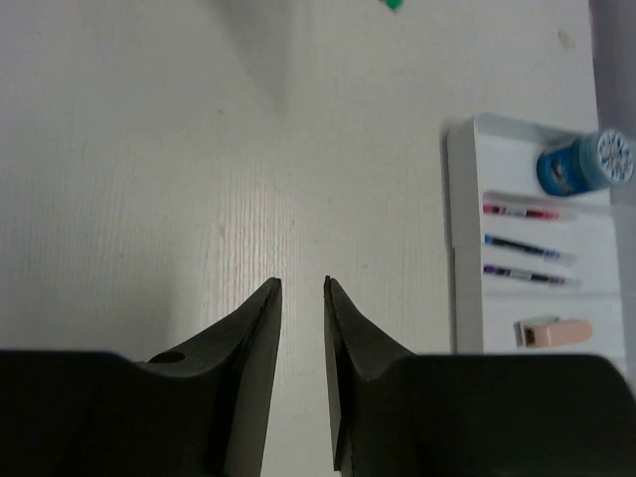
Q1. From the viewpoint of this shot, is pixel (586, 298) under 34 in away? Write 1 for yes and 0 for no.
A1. 1

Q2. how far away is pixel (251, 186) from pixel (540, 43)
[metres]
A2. 0.432 m

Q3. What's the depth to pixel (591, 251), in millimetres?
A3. 479 mm

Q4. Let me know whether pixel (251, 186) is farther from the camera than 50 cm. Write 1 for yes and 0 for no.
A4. 0

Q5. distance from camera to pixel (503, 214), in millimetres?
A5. 429 mm

